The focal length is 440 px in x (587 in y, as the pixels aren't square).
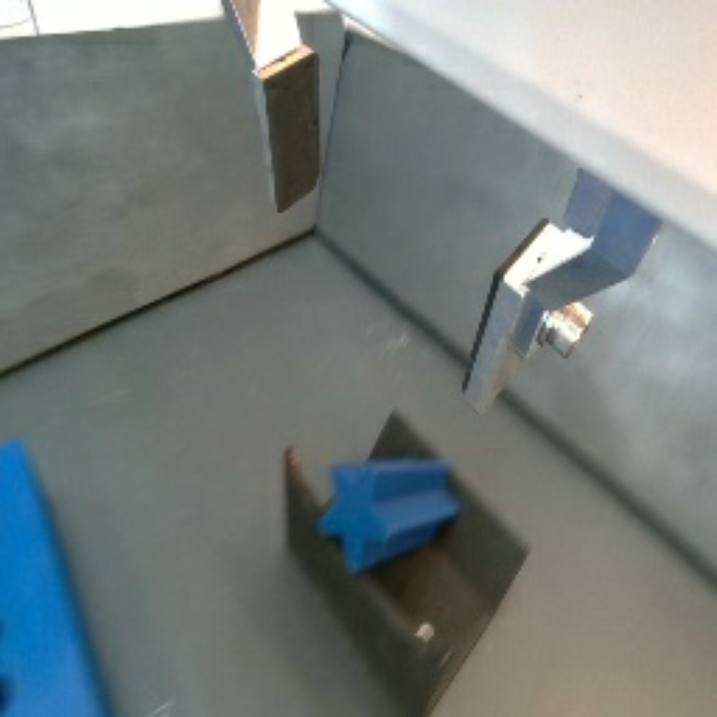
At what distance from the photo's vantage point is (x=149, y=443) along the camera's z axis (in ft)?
1.138

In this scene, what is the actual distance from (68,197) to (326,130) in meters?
0.307

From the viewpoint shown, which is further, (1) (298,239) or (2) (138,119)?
(1) (298,239)

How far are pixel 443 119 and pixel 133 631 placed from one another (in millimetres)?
467

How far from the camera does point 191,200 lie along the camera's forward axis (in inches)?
18.43

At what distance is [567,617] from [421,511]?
12.4 centimetres

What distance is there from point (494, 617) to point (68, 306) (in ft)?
1.334

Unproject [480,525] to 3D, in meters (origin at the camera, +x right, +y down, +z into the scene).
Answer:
(0.087, 0.082, 0.292)

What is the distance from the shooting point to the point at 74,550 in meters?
0.290

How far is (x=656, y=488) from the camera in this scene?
33.9 centimetres

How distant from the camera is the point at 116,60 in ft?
1.426

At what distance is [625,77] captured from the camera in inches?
2.42

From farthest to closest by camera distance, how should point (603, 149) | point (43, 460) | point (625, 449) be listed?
point (625, 449) > point (43, 460) > point (603, 149)

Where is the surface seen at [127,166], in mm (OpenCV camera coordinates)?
(-222, -146, 434)

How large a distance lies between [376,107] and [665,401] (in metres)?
0.394

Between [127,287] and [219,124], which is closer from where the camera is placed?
[127,287]

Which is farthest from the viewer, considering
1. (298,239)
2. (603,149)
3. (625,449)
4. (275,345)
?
(298,239)

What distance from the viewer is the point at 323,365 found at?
0.419 m

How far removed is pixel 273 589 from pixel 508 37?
0.900ft

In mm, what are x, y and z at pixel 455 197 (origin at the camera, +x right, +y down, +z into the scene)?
(113, -132, 469)

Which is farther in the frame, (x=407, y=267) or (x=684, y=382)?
(x=407, y=267)

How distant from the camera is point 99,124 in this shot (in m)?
0.422

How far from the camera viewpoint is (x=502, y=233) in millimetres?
435
